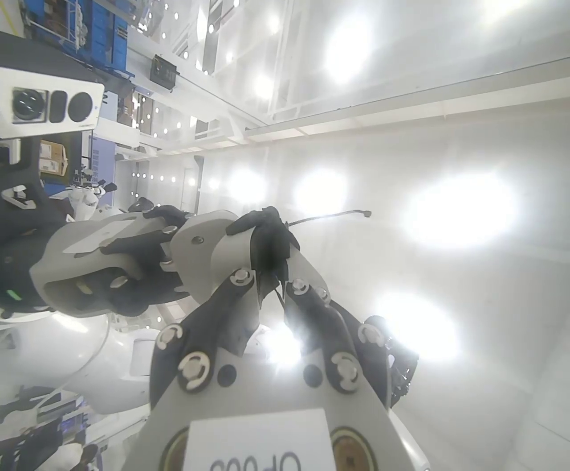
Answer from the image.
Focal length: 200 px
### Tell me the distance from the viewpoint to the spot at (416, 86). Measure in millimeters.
Roughly 3510 millimeters.

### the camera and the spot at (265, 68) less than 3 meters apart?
Nope.

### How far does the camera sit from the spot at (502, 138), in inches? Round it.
Roughly 128 inches.

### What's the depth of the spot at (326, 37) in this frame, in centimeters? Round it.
Roughly 414 centimeters.

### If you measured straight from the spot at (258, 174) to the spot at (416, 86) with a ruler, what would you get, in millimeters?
Roughly 3660 millimeters.

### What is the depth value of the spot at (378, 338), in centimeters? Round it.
Roughly 7 centimeters.

